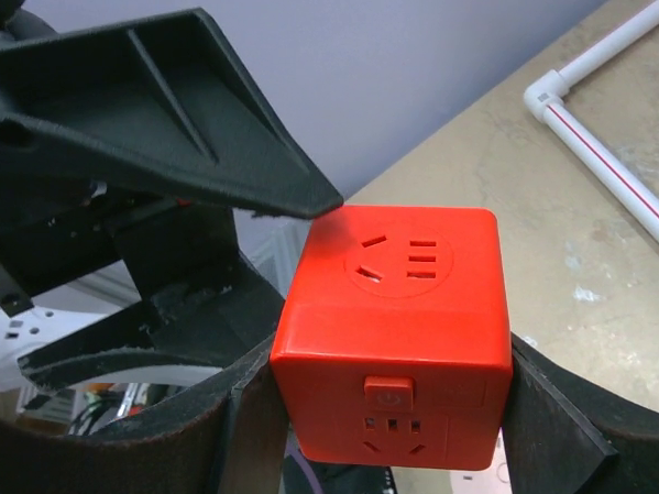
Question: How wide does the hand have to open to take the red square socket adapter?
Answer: 5.6 centimeters, roughly.

